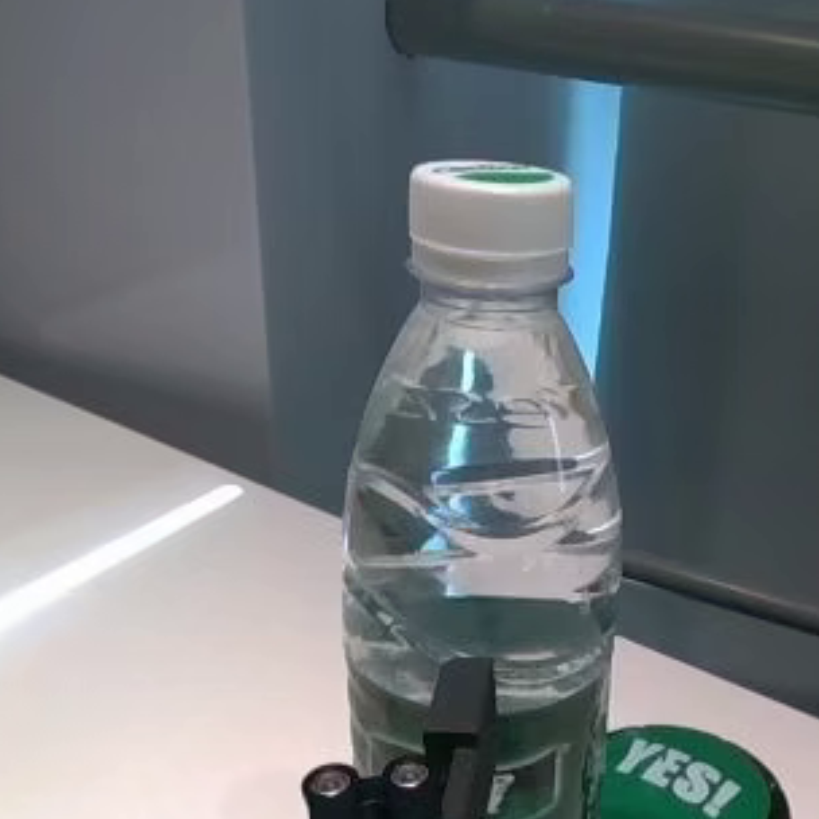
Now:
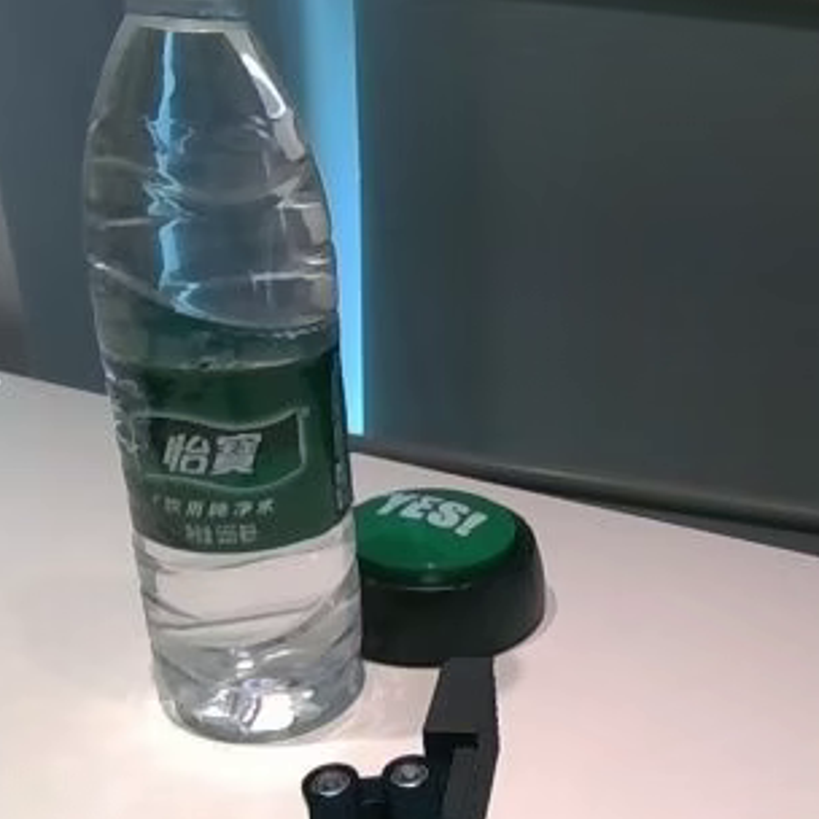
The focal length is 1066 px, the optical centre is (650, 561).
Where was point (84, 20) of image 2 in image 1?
[368, 116]
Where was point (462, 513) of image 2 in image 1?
[711, 781]
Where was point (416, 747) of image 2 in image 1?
out of view
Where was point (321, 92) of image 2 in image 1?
[586, 167]
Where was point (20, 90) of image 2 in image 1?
[299, 191]
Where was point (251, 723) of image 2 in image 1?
out of view
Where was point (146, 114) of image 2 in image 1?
[428, 432]
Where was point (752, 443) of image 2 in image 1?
out of view
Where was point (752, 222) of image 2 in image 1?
out of view
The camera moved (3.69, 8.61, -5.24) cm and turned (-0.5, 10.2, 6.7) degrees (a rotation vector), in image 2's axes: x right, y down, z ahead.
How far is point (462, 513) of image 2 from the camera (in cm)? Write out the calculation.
In image 1: (711, 781)
Lens distortion: small
With the camera's turn undone = (711, 781) rotated by (0.5, -10.2, -6.7) degrees = (546, 775)
Disparity in y = 775 − 513 = 262 px
Pixels from centre = 775 − 561 = 214 px
Depth = (focal length × move down − pixels from centre × move ahead) ÷ disparity = (1066 × 8.61 − 214 × (-5.24)) ÷ 262 = (9178.26 − (-1121.36)) ÷ 262 = 10299.62 ÷ 262 = 39.3 cm
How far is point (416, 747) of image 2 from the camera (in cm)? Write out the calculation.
In image 1: out of view, so can't triangulate
Depth by eye ≈ 33.7 cm
